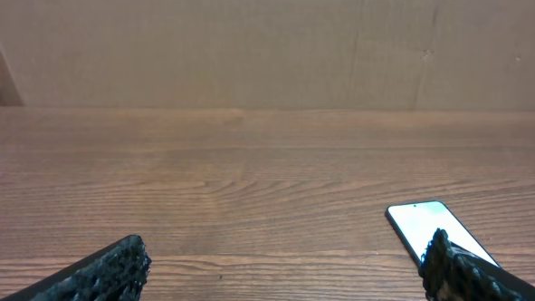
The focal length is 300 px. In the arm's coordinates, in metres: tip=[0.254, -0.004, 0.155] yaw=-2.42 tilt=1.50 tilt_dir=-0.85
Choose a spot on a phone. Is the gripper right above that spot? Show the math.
Phone: at (415, 218)
Going straight down, the gripper lands: below the image
Gap right in the image: about 0.151 m
Gap up in the image: about 0.187 m
Image right, in the arm's axes = (cos(yaw), sin(yaw)) = (cos(-2.42), sin(-2.42)) = (-0.751, -0.661)
Image up, in the arm's axes = (-sin(yaw), cos(yaw)) = (0.661, -0.751)
Move = gap right * image right + gap up * image up = 0.151 * (-0.751, -0.661) + 0.187 * (0.661, -0.751) = (0.010, -0.240) m
New position = tip + move = (0.254, -0.004) + (0.010, -0.240) = (0.264, -0.244) m
Length of the move = sqrt(0.010^2 + (-0.240)^2) = 0.240 m
Lined up (within 0.02 m)? 0.240 >= 0.02, so no
